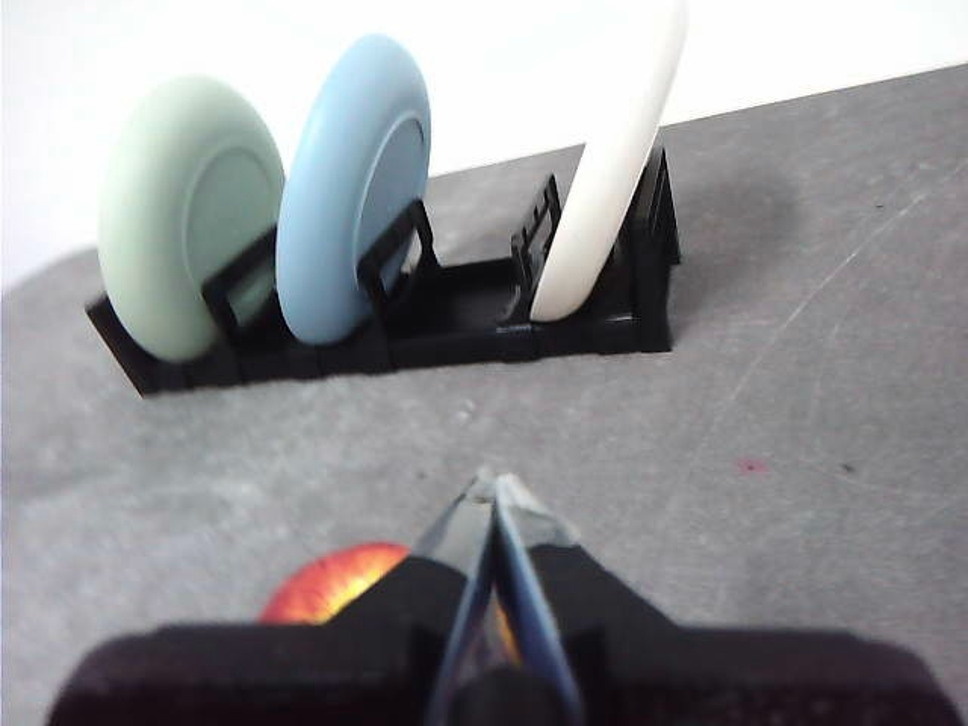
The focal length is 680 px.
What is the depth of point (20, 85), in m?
0.871
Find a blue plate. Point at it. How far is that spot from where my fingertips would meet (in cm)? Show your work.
Where the fingertips would meet: pixel (495, 492), depth ≈ 13.4 cm
Blue plate: pixel (360, 162), depth ≈ 37.4 cm
Ahead = object depth − fingertip depth = 37.4 − 13.4 = 24.0 cm
Right of the fingertips ≈ -7.4 cm
Down from the fingertips ≈ -13.5 cm
Straight-line distance = √(ahead² + right² + down²) = √(24.0² + (-7.4)² + (-13.5)²) = 28.5 cm
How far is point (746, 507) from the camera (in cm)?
28.2
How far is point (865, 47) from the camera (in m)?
0.657
